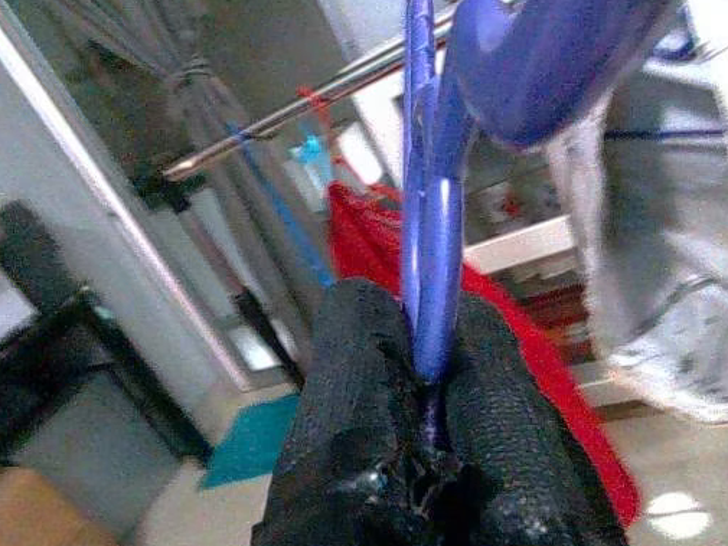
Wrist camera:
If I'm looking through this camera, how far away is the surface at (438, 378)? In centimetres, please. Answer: 7.3 cm
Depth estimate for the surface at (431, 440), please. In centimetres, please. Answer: 6.8 cm
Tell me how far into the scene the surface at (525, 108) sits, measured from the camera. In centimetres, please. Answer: 5.2 cm
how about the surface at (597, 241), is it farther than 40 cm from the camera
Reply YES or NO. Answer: YES
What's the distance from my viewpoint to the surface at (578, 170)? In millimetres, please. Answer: 498 mm
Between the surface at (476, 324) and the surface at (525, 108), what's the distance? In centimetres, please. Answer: 3.5 cm
